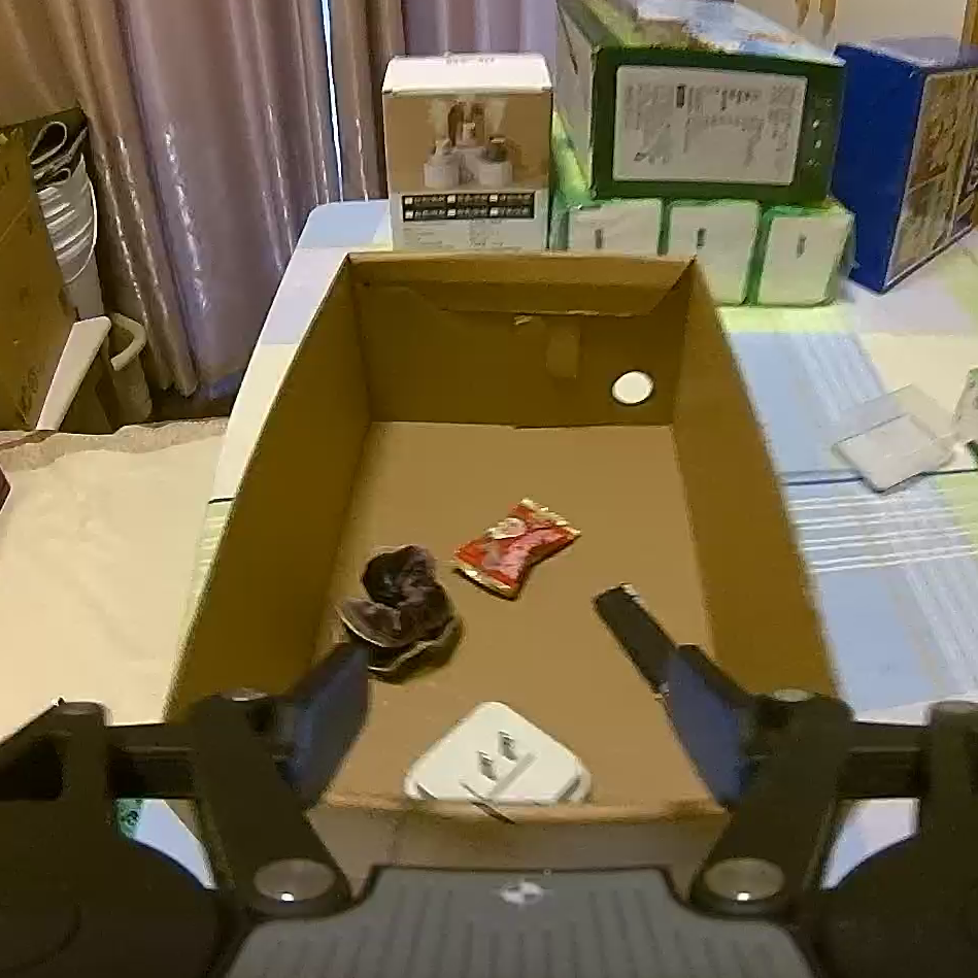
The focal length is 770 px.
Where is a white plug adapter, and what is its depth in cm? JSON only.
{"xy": [498, 768], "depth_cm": 30.8}
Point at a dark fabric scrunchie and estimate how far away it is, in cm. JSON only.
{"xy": [400, 608], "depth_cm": 36.7}
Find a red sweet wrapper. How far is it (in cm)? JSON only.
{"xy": [516, 543], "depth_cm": 42.4}
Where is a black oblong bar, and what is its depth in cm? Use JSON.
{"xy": [637, 634], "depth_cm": 39.4}
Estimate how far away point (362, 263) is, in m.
0.445
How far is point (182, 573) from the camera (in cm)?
78.0
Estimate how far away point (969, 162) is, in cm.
69.4
